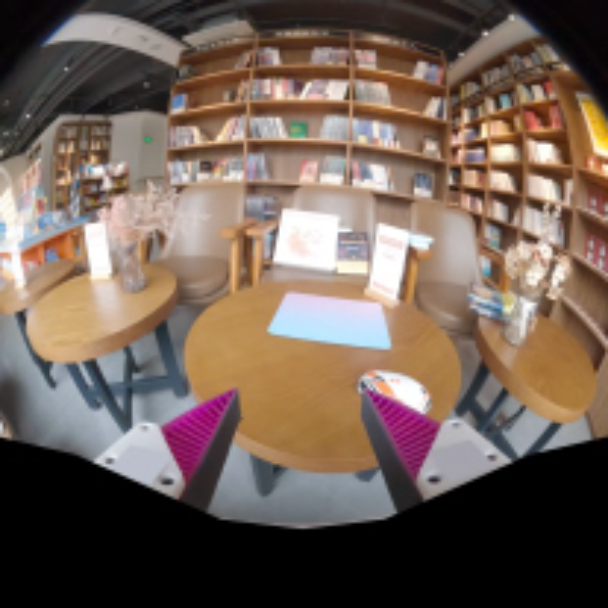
Has the white board at (306, 242) got more than 73 cm of space between it and the camera?
(a) Yes (b) No
=> (a)
Range to the round wooden table at (283, 380)?
(a) 79.0 cm (b) 22.0 cm (c) 41.7 cm (d) 11.6 cm
=> (c)
Which is further into the scene, the surface at (397, 98) or the surface at (362, 321)?
(a) the surface at (362, 321) (b) the surface at (397, 98)
=> (b)
What's the depth of the surface at (154, 304) in this frame?
(a) 236.6 cm (b) 58.6 cm (c) 117.8 cm
=> (b)
Depth of the surface at (251, 486) from the viewer?
(a) 27.2 cm (b) 65.4 cm (c) 42.2 cm
=> (b)
The surface at (248, 265) or the surface at (315, 427): which one is nearer the camera?
(a) the surface at (248, 265) (b) the surface at (315, 427)
=> (b)
